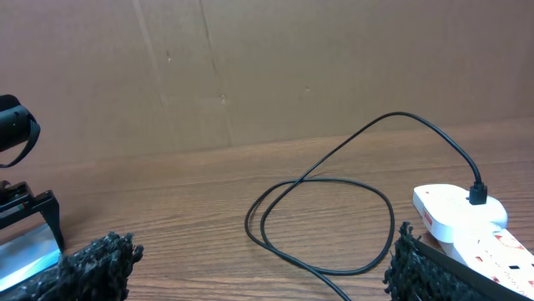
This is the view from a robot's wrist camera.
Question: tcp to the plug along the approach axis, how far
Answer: It's 15.4 centimeters.

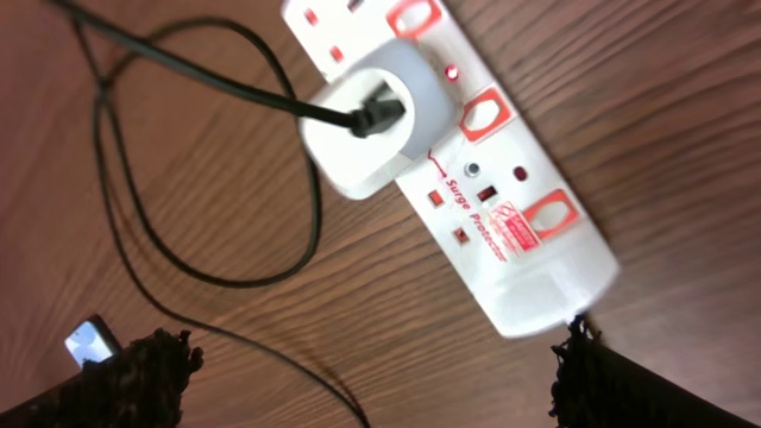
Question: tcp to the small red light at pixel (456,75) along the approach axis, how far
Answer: It's 11.0 centimeters.

